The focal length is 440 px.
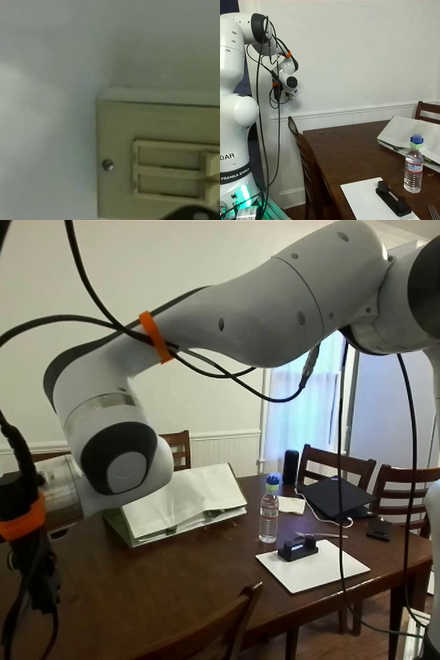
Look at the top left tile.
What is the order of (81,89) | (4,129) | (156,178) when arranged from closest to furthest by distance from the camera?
1. (156,178)
2. (81,89)
3. (4,129)

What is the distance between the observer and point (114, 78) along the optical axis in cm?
27.9

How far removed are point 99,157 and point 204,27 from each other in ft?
0.318

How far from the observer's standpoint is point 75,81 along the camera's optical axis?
0.943 feet

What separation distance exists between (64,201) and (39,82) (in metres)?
0.084

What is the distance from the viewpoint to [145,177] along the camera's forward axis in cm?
23.9

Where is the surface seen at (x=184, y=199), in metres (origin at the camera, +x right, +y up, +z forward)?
(0.040, -0.048, 0.231)

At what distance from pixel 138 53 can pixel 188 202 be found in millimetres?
96

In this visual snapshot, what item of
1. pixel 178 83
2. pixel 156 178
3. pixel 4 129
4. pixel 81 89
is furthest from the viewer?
pixel 4 129

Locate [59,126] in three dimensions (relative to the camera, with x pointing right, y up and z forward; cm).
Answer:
(-3.2, -1.1, 29.8)

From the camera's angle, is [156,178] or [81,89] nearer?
[156,178]

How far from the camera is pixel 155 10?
0.261 meters

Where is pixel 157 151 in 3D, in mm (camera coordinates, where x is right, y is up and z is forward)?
(26, -22, 234)

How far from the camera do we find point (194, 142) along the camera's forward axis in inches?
8.90

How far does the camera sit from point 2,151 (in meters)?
0.316

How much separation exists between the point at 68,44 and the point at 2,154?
92 millimetres

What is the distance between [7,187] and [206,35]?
0.573 feet

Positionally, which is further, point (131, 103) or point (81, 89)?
point (81, 89)

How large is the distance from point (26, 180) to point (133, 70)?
0.365 feet

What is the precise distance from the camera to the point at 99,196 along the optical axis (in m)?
0.253

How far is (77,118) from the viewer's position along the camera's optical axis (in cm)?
29.3

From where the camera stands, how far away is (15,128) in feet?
1.013

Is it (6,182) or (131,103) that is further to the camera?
(6,182)
